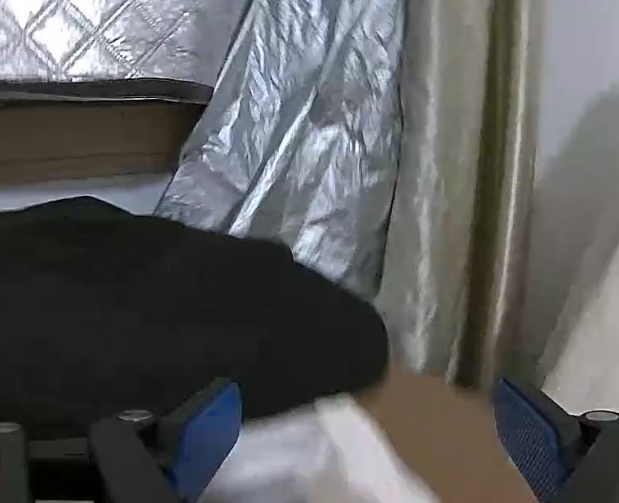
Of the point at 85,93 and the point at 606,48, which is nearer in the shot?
the point at 85,93

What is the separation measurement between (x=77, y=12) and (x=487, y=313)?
2.736 feet

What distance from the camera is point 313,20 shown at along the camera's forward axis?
3.103ft

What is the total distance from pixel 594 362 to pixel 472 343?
0.384 meters

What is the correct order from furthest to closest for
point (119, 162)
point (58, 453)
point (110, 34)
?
point (119, 162) > point (110, 34) > point (58, 453)

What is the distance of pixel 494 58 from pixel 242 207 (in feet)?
1.753

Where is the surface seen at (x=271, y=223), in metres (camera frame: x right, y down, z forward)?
(-0.060, -0.045, 0.971)

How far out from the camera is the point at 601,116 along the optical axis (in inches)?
40.19

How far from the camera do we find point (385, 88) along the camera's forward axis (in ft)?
3.206

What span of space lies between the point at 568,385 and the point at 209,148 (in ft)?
2.093

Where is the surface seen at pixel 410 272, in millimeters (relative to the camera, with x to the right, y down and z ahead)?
(174, 36, 1043)

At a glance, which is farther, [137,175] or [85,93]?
[137,175]

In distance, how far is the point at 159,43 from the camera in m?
0.704

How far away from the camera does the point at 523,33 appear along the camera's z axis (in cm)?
102.7

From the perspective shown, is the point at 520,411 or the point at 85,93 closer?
the point at 520,411

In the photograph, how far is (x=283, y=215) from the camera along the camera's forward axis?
97.8 centimetres

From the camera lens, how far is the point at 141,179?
915mm

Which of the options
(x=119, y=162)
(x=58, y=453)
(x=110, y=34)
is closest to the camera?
(x=58, y=453)

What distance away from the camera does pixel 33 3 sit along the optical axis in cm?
60.7

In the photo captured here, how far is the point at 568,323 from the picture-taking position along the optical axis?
777 millimetres

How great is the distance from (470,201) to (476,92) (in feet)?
0.639

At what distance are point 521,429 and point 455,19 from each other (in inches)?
38.70

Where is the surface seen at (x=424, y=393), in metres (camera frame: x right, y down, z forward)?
(0.128, 0.161, 0.666)
